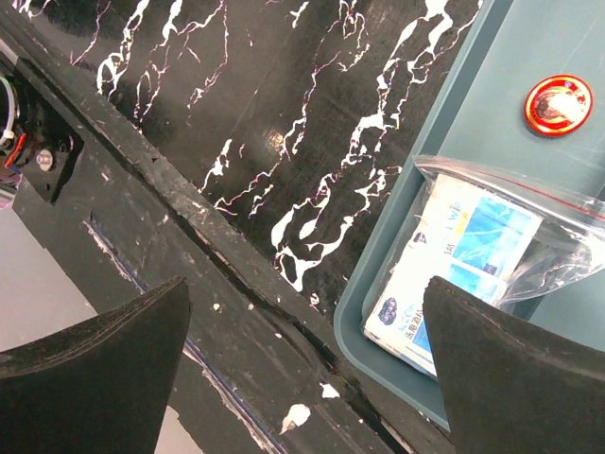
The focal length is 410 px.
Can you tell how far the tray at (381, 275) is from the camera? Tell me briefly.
Roughly 0.21 metres.

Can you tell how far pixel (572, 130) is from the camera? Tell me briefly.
It's 0.17 metres away.

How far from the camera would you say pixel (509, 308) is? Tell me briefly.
It's about 0.19 metres away.

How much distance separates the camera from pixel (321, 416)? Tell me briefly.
I'd say 0.25 metres.

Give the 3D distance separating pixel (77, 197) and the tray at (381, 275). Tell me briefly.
Approximately 0.28 metres.

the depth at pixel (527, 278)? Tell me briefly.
Estimated at 0.18 metres.

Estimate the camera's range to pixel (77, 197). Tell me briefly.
Close to 0.36 metres.

